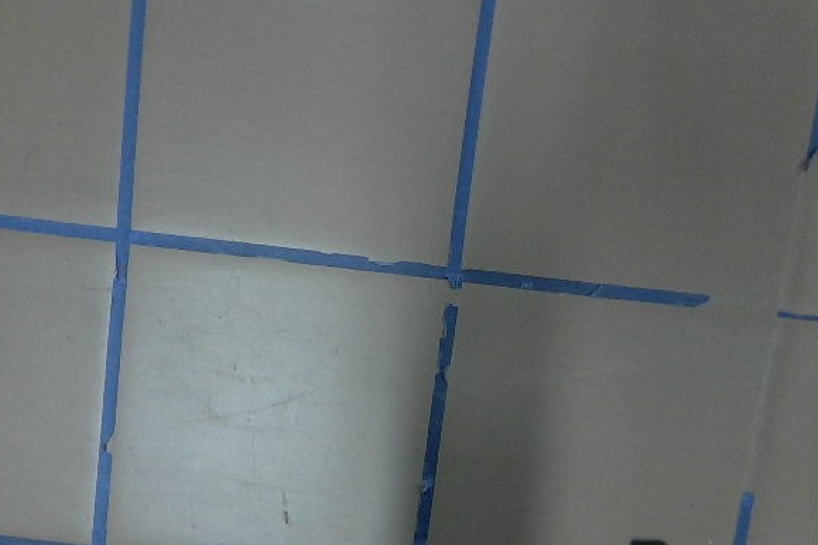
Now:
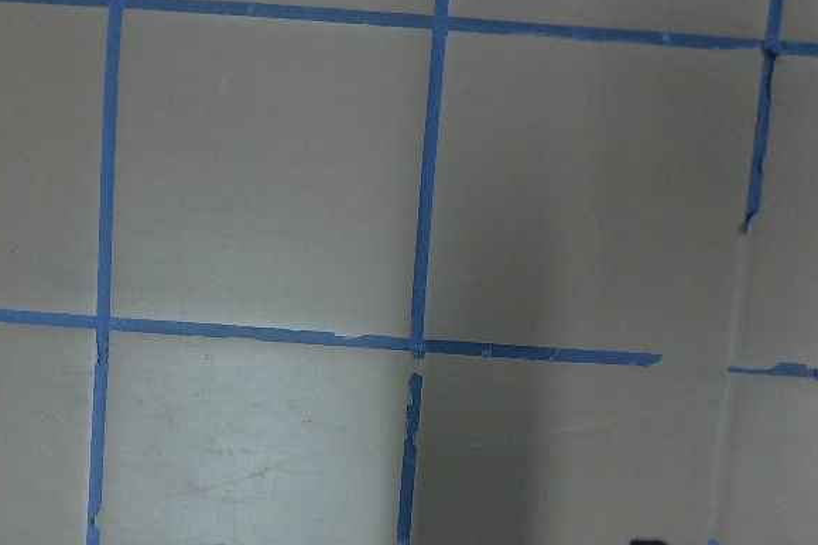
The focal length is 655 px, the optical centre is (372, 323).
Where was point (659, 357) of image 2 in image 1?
[706, 298]
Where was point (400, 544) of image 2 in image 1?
[425, 482]
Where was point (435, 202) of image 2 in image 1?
[482, 122]
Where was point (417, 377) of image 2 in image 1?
[452, 308]
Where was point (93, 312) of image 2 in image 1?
[113, 224]
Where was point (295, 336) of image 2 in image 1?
[327, 260]
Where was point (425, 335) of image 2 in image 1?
[464, 264]
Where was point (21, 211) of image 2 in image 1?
[39, 111]
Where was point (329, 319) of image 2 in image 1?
[363, 243]
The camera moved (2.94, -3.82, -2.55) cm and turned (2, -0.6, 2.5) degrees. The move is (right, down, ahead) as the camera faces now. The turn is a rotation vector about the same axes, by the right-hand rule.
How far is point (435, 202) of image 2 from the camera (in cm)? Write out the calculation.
Same point in image 1: (482, 122)
Lens distortion: small
Without the rotation = (482, 122) rotated by (-2, 0.6, -2.5) degrees = (480, 142)
Disparity in y = 142 - 202 = -60 px
Pixels from centre = 142 - 323 = -181 px
Depth = (focal length × move down - pixels from centre × move ahead) / disparity = (655 × (-3.82) - (-181) × (-2.55)) / (-60) = (-2502.1 - 461.55) / (-60) = -2963.65 / (-60) = 49.4 cm
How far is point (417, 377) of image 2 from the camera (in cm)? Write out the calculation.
Same point in image 1: (452, 308)
Lens distortion: small
Without the rotation = (452, 308) rotated by (-2, 0.6, -2.5) degrees = (459, 327)
Disparity in y = 327 - 377 = -50 px
Pixels from centre = 327 - 323 = 4 px
Depth = (focal length × move down - pixels from centre × move ahead) / disparity = (655 × (-3.82) - 4 × (-2.55)) / (-50) = (-2502.1 - (-10.2)) / (-50) = -2491.9 / (-50) = 49.8 cm
